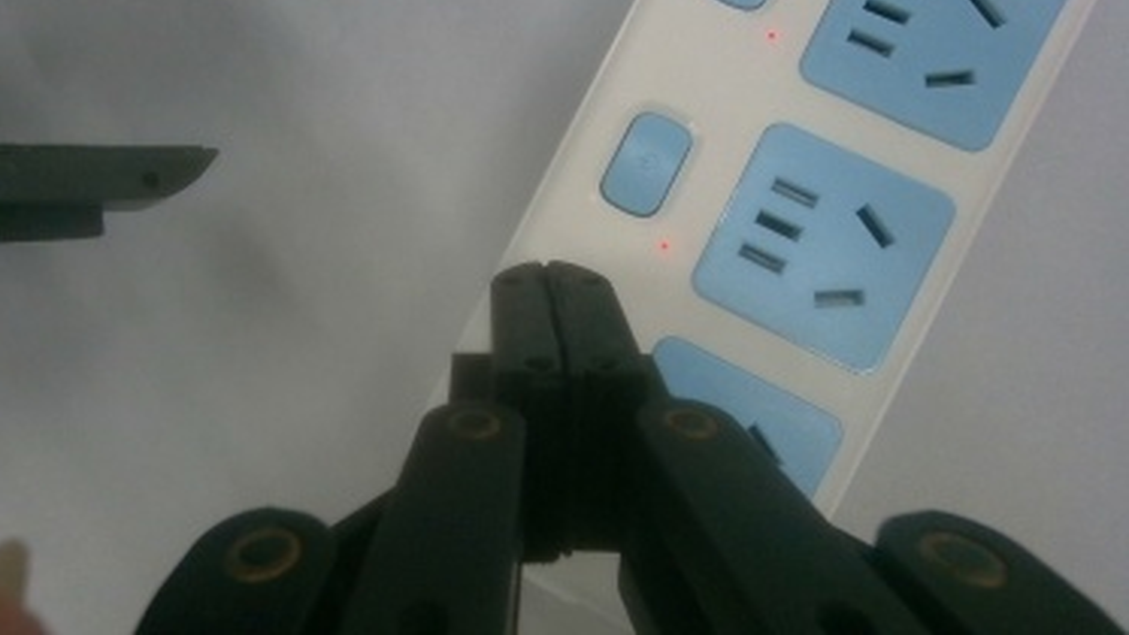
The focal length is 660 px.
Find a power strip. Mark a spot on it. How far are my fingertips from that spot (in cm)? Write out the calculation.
Where the fingertips would meet: pixel (538, 310), depth ≈ 11.2 cm
Power strip: pixel (833, 65), depth ≈ 11.4 cm
Forward = object depth - fingertip depth = 11.4 - 11.2 = 0.2 cm
Right of the fingertips ≈ 5.2 cm
Down from the fingertips ≈ -4.3 cm
Distance = √(forward² + right² + down²) = √(0.2² + 5.2² + (-4.3)²) = 6.8 cm
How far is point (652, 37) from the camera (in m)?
0.120
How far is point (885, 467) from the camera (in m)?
0.135
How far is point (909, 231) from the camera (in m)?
0.111
